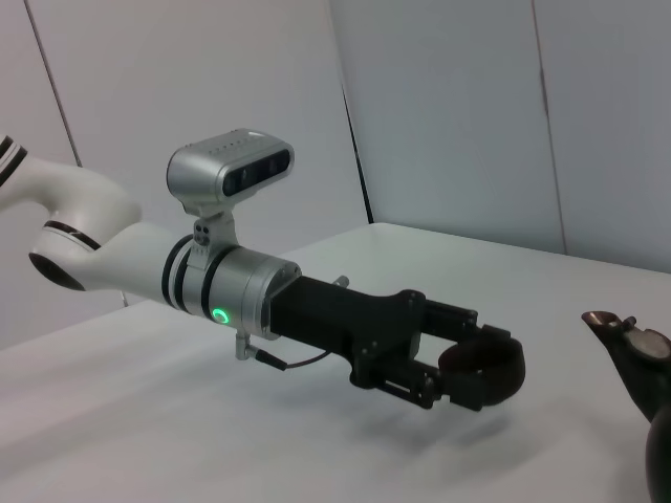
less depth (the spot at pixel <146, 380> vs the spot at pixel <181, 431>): the spot at pixel <181, 431>
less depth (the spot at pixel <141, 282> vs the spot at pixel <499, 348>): the spot at pixel <499, 348>
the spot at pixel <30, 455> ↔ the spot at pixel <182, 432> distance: 0.129 m
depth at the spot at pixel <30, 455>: 0.517 m
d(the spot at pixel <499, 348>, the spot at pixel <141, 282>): 0.252 m
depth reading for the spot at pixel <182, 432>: 0.501 m
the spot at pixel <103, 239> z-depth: 0.470 m
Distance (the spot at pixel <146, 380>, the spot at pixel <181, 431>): 0.126 m
